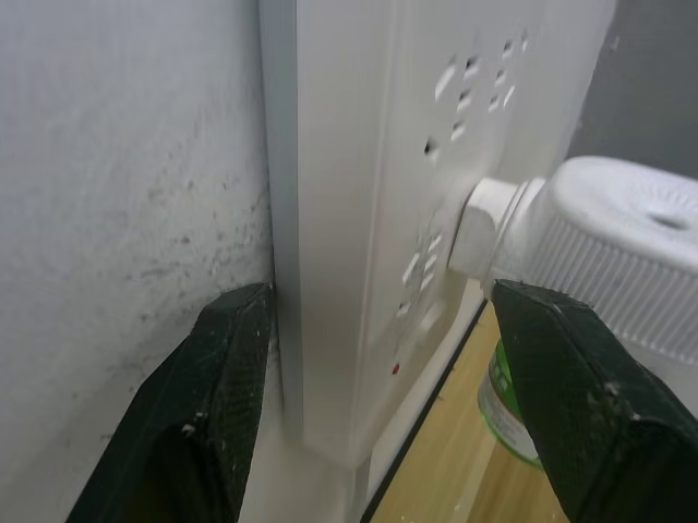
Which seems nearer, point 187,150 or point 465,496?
point 187,150

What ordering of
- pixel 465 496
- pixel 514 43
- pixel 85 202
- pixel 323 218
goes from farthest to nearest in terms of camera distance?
pixel 465 496 → pixel 514 43 → pixel 323 218 → pixel 85 202

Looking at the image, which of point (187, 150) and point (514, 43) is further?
point (514, 43)

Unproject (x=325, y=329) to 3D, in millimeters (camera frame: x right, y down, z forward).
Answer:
(-6, 16, 101)

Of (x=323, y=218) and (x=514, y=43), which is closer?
(x=323, y=218)

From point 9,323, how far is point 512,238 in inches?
4.10

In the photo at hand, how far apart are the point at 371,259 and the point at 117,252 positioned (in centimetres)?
4.5

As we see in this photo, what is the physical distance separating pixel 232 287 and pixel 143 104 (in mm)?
41

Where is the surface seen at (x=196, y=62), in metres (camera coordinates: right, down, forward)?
(-0.025, -0.032, 0.068)

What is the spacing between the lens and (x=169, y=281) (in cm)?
8.1

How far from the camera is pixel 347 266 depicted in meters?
0.088

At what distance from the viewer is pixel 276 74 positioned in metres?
0.075

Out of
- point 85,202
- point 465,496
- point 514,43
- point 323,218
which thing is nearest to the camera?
point 85,202

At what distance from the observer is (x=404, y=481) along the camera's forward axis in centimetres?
30.8

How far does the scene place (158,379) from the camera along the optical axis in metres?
0.063

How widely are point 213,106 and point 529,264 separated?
0.080 metres

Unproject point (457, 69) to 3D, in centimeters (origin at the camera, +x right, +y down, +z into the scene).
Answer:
(2.1, -3.7, 8.3)

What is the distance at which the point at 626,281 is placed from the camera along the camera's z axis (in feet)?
0.302

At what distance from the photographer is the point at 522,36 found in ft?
0.435

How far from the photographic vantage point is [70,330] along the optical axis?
0.069m

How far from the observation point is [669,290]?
88 mm

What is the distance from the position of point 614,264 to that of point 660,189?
31mm

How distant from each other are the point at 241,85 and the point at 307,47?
0.049 ft
